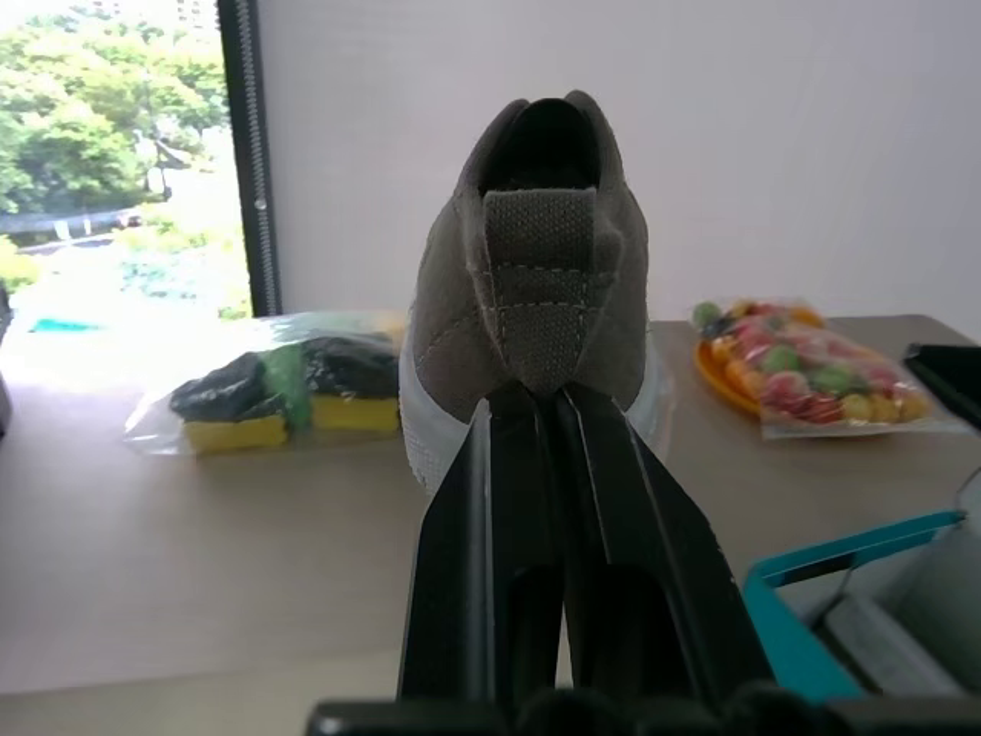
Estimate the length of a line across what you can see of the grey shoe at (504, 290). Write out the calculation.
True size ≈ 4.3 cm
Opposite edges: (418, 293), (646, 287)
Size in the image = √((646 - 418)² + (293 - 287)²) = 228 px
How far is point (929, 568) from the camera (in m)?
0.318
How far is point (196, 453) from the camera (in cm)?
44.0
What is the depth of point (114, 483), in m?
0.403
